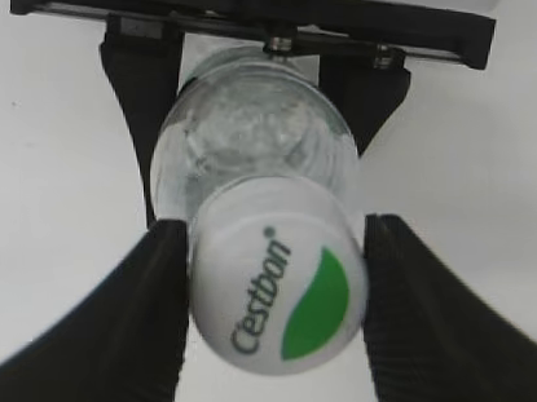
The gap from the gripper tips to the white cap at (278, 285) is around 2 cm.
